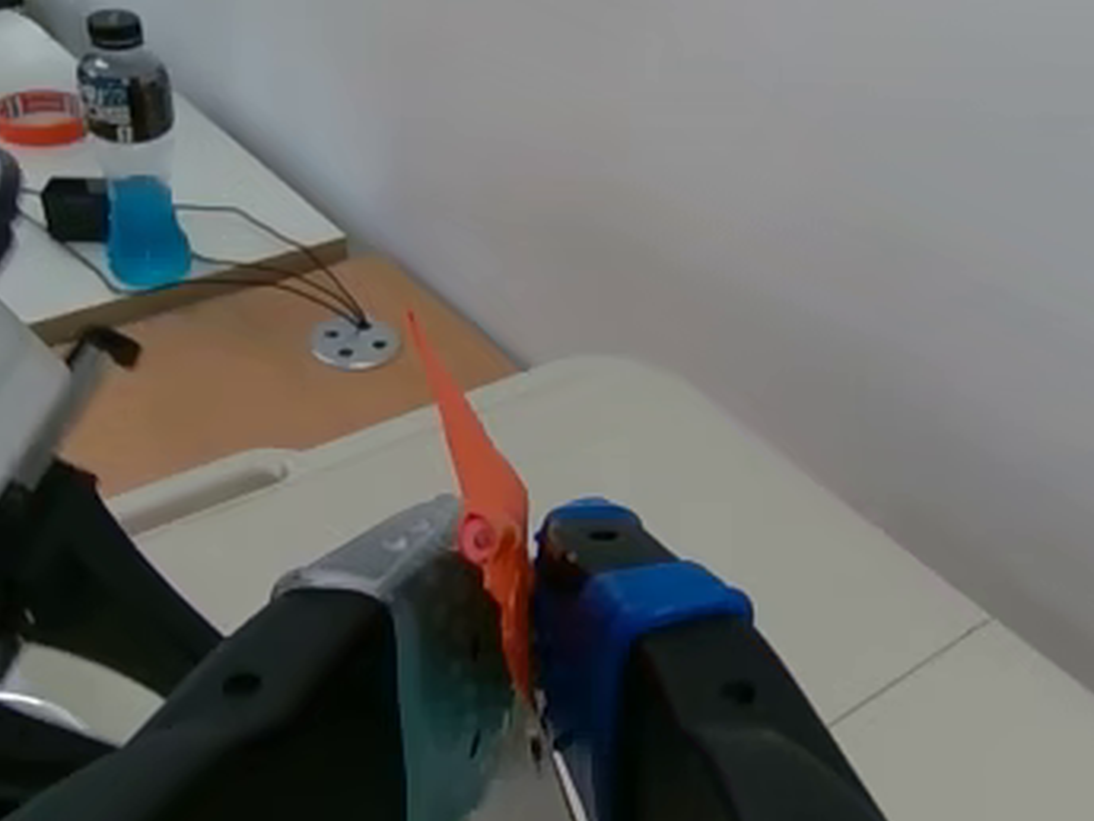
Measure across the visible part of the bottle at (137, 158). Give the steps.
Physical size ≈ 22.1 cm
Edge pixels: (113, 12), (159, 285)
Size in pixels = √((159 - 113)² + (285 - 12)²) = 277 px
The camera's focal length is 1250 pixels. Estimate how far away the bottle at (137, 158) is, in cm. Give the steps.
Distance = focal length · physical size / size in pixels = 1250 · 22.1 / 277 = 99.7 cm
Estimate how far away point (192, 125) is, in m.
1.275
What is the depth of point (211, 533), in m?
0.556
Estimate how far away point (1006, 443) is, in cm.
70.9
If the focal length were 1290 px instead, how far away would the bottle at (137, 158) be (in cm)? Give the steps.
Distance = focal length · physical size / size in pixels = 1290 · 22.1 / 277 = 102.9 cm
